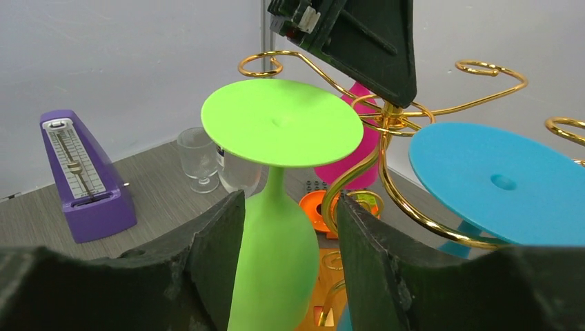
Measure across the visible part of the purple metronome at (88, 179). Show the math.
Real size ≈ 20.9 cm
Edges: (67, 109), (106, 236)
Size in pixels = √((106 - 67)² + (236 - 109)²) = 133 px
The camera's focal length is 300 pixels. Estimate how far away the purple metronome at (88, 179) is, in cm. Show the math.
Depth = focal length · real size / size in pixels = 300 · 20.9 / 133 = 47.1 cm
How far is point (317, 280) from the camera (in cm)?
43.2
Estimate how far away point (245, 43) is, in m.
0.794
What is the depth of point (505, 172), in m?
0.117
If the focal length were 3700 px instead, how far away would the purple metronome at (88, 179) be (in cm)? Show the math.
Depth = focal length · real size / size in pixels = 3700 · 20.9 / 133 = 581.4 cm
